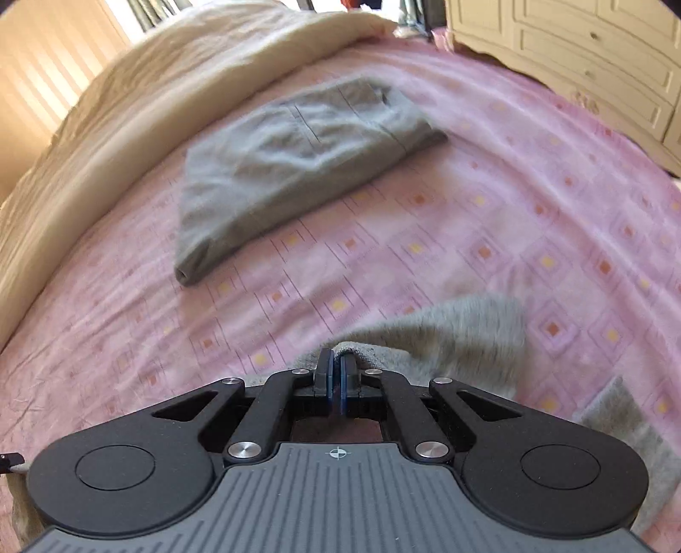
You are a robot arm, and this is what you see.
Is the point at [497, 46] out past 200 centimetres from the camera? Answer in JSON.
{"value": false}
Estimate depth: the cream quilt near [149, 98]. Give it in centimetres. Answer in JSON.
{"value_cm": 55.0}
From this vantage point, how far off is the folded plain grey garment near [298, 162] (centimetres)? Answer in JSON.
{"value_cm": 32.5}
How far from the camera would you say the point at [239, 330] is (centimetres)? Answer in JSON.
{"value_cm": 28.5}
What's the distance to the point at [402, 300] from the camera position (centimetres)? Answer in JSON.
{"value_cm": 25.6}
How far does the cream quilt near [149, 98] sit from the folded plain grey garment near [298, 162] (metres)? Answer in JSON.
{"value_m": 0.548}
